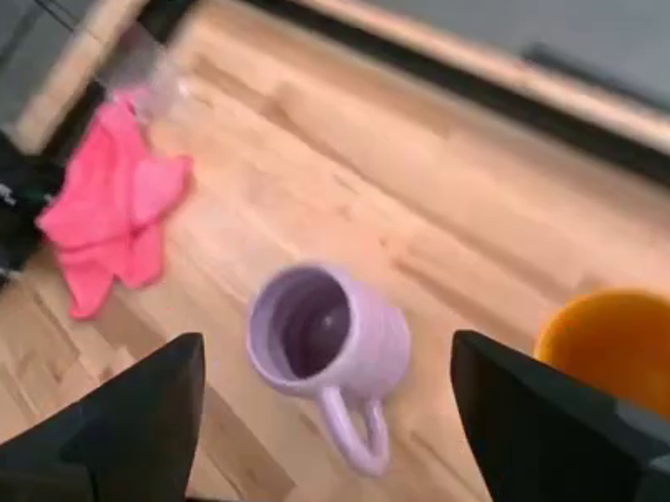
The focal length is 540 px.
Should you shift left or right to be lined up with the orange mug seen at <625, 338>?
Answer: right
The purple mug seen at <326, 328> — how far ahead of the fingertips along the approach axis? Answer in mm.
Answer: 263 mm
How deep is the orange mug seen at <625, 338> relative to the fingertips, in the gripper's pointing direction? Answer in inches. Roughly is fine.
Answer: 7 in
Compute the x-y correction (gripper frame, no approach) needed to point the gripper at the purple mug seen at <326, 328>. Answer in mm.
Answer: right: 21 mm / down: 130 mm
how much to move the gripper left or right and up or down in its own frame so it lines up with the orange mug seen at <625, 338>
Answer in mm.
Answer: right: 178 mm / down: 87 mm
